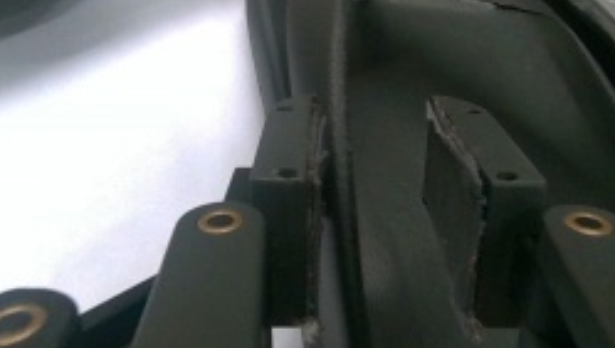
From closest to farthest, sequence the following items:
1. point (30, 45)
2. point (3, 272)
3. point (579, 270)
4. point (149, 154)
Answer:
point (579, 270), point (3, 272), point (149, 154), point (30, 45)

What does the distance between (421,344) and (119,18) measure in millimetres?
169

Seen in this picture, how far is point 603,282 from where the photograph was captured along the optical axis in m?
0.06

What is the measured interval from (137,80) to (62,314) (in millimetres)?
147

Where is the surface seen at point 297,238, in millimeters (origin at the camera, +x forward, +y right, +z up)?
(82, -1, -10)

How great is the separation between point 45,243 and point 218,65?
0.279 feet

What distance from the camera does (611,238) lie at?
70 mm

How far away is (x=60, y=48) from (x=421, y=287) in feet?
0.52

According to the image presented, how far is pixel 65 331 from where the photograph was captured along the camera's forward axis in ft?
0.20

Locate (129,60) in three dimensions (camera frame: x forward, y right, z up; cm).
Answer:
(20.2, -6.6, 4.3)

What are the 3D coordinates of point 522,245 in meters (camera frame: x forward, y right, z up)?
(0.080, 0.033, -0.011)

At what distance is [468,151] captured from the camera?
8.9cm

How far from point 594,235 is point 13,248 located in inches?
5.95

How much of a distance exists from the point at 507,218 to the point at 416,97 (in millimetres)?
114

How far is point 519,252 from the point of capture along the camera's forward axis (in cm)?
8.1

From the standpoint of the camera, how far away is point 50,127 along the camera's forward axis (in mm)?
184

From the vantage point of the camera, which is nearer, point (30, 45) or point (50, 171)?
point (50, 171)

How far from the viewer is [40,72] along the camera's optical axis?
0.651 ft

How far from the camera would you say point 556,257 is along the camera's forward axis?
68mm

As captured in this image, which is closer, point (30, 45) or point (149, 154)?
point (149, 154)

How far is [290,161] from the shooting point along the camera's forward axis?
8.5 centimetres

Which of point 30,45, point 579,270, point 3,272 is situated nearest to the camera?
point 579,270
